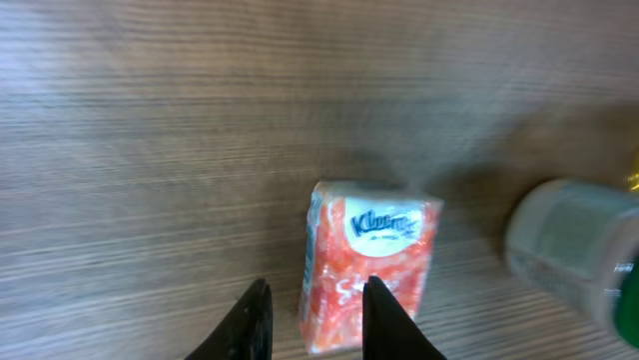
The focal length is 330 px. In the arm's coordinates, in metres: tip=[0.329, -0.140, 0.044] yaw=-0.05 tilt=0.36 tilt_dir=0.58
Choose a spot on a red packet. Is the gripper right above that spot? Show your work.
Red packet: at (371, 228)
Where the gripper would land: (281, 223)
Gap right in the picture: about 0.031 m
Gap up in the picture: about 0.007 m
Picture right, in the arm's axes = (cos(yaw), sin(yaw)) = (cos(-0.05), sin(-0.05)) = (0.999, -0.050)
Picture up, in the arm's axes = (-sin(yaw), cos(yaw)) = (0.050, 0.999)
Move = gap right * picture right + gap up * picture up = 0.031 * (0.999, -0.050) + 0.007 * (0.050, 0.999) = (0.031, 0.005) m
Goal = tip + move = (0.329, -0.140) + (0.031, 0.005) = (0.360, -0.135) m
Length of the move = sqrt(0.031^2 + 0.005^2) = 0.031 m
Lined up (within 0.02 m)? 0.031 >= 0.02, so no
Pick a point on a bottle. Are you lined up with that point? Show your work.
Bottle: at (573, 228)
Where the gripper would land: (281, 223)
Gap right in the picture: about 0.135 m
Gap up in the picture: about -0.003 m
Picture right, in the arm's axes = (cos(yaw), sin(yaw)) = (cos(-0.05), sin(-0.05)) = (0.999, -0.050)
Picture up, in the arm's axes = (-sin(yaw), cos(yaw)) = (0.050, 0.999)
Move = gap right * picture right + gap up * picture up = 0.135 * (0.999, -0.050) + (-0.003) * (0.050, 0.999) = (0.135, -0.010) m
Goal = tip + move = (0.329, -0.140) + (0.135, -0.010) = (0.464, -0.150) m
Length of the move = sqrt(0.135^2 + (-0.010)^2) = 0.135 m
Lined up (within 0.02 m)? 0.135 >= 0.02, so no
